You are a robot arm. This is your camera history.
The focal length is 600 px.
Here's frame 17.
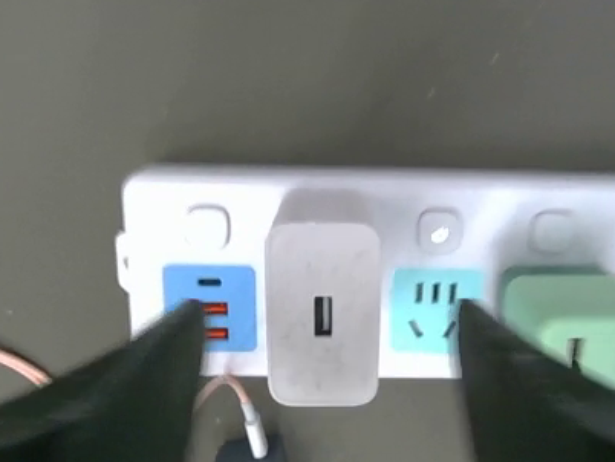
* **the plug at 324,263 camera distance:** 162 millimetres.
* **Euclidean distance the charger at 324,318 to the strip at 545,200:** 98 millimetres.
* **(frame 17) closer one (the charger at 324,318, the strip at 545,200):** The charger.
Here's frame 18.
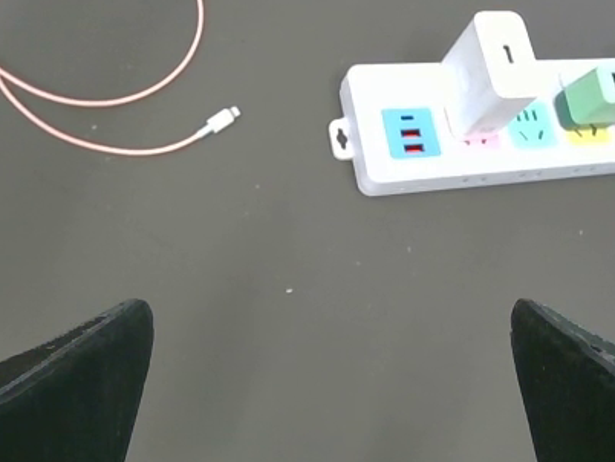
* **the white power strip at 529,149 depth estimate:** 376 millimetres.
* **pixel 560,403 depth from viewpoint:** 113 millimetres.
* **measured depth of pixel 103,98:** 362 millimetres.
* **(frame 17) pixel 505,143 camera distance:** 234 millimetres.
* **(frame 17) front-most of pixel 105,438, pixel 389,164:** Pixel 105,438.
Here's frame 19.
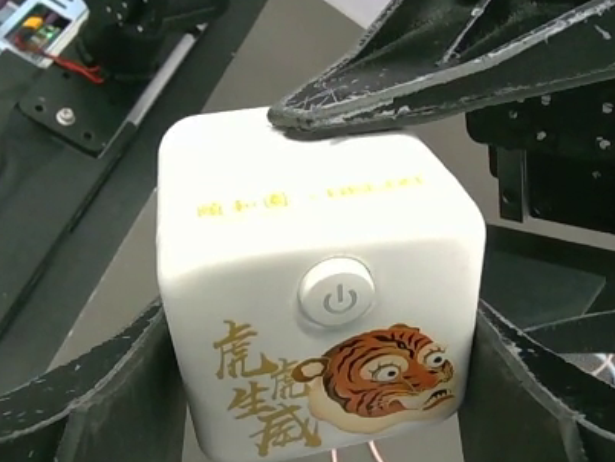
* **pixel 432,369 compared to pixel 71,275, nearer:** Pixel 432,369.
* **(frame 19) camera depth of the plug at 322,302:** 97 millimetres.
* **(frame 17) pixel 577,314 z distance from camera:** 176 millimetres.
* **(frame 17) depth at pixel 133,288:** 227 millimetres.
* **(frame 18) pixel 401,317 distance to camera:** 356 millimetres.
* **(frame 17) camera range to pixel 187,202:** 217 millimetres.
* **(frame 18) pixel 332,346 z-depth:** 343 millimetres.
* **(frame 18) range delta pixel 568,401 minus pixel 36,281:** -215 millimetres.
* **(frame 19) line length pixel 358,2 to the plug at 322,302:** 739 millimetres.
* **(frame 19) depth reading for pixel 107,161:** 489 millimetres.
